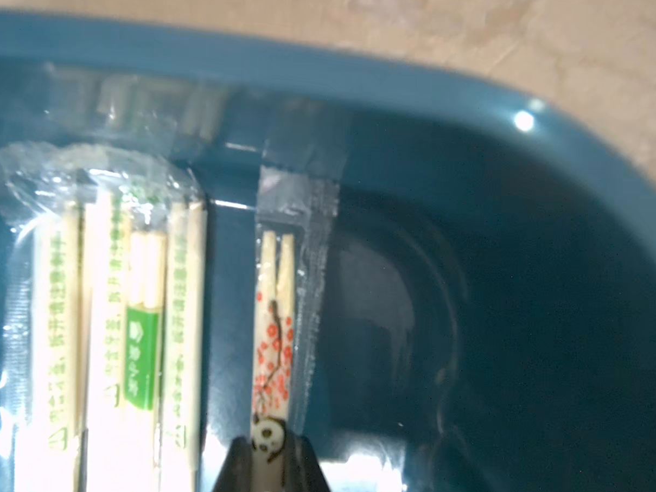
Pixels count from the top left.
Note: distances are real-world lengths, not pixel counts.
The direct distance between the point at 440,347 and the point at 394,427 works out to twenty-seven millimetres.
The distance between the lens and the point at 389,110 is forty-seven millimetres.
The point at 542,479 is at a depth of seventy-eight millimetres.
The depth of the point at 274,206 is one hundred one millimetres.
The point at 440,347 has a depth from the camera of one hundred eleven millimetres.
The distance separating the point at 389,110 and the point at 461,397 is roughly eighty-four millimetres.
